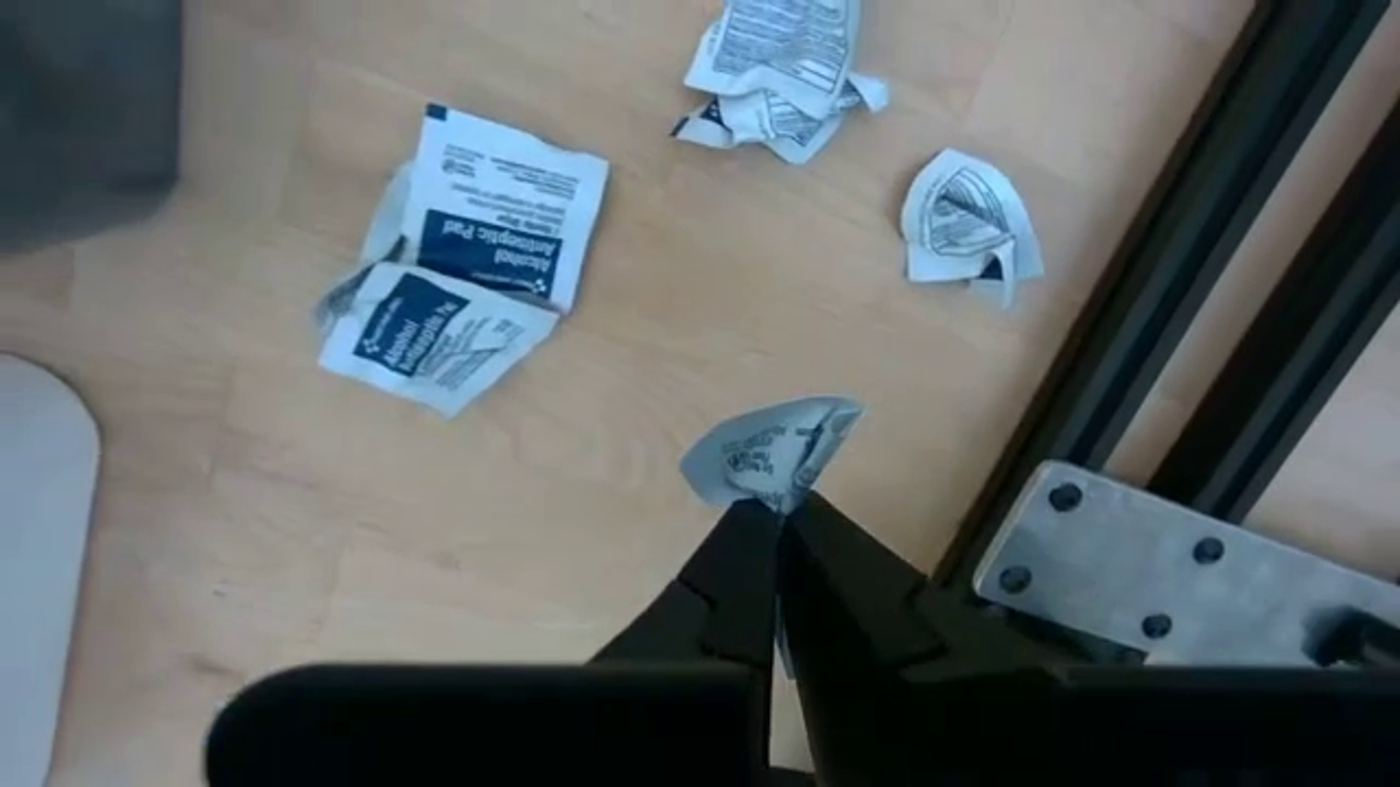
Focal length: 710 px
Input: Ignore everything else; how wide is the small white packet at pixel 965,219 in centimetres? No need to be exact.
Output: The true width of the small white packet at pixel 965,219 is 4 centimeters.
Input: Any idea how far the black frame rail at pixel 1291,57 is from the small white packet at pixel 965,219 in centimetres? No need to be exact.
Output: The small white packet at pixel 965,219 lies at a distance from the black frame rail at pixel 1291,57 of about 9 centimeters.
